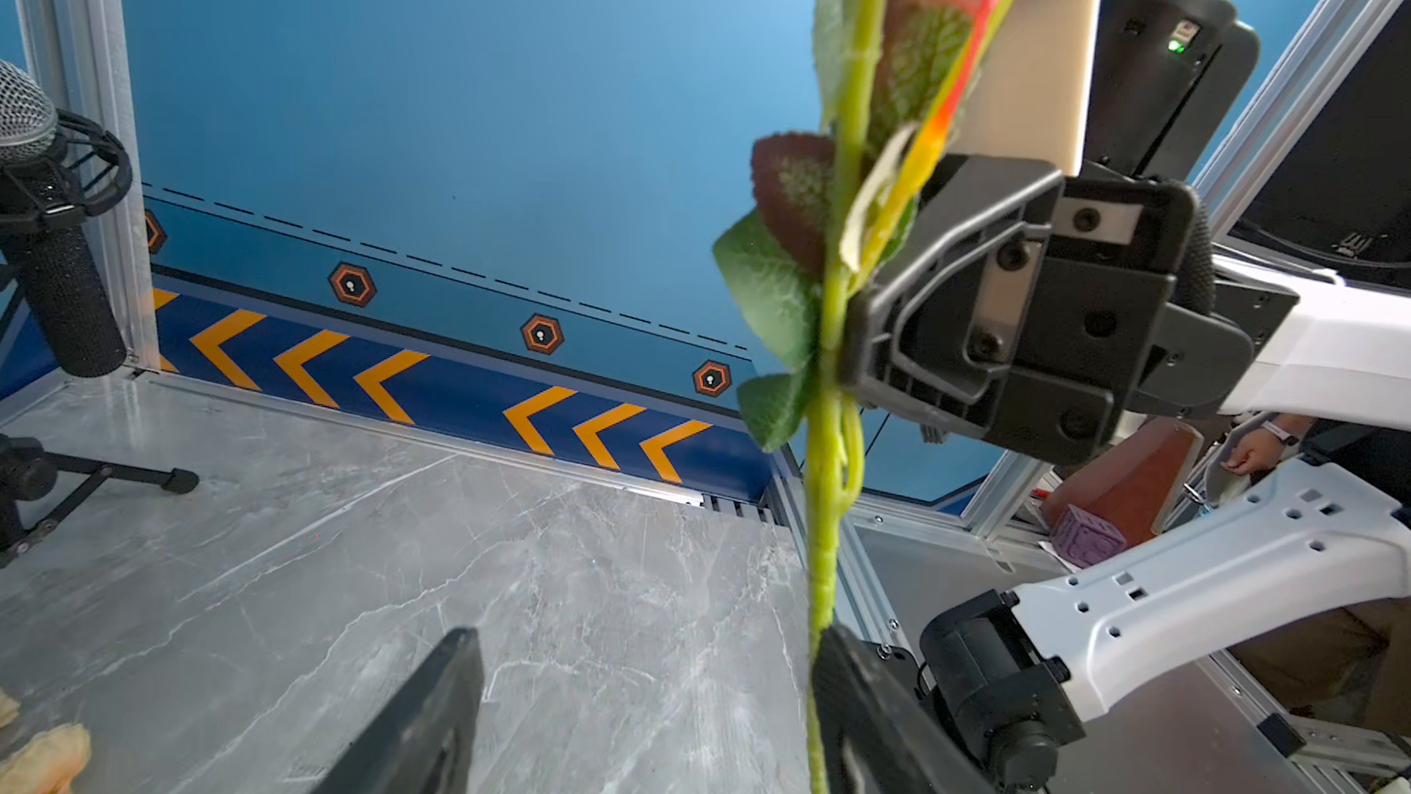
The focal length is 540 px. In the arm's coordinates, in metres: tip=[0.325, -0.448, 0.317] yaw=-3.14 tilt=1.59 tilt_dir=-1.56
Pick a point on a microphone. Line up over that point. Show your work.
Microphone: at (10, 165)
Spot straight below the gripper: below the image
Error right in the image ≈ -0.346 m
Error up in the image ≈ 0.238 m
Image right, in the arm's axes = (cos(yaw), sin(yaw)) = (cos(-3.14), sin(-3.14)) = (-1.000, -0.002)
Image up, in the arm's axes = (-sin(yaw), cos(yaw)) = (0.002, -1.000)
Move = error right · image right + error up · image up = -0.346 · (-1.000, -0.002) + 0.238 · (0.002, -1.000) = (0.346, -0.237) m
Goal = tip + move = (0.325, -0.448) + (0.346, -0.237) = (0.671, -0.685) m
Length of the move = √(0.346² + (-0.237)²) = 0.419 m
Lined up before moving (within 0.02 m)? 0.419 ≥ 0.02, so no
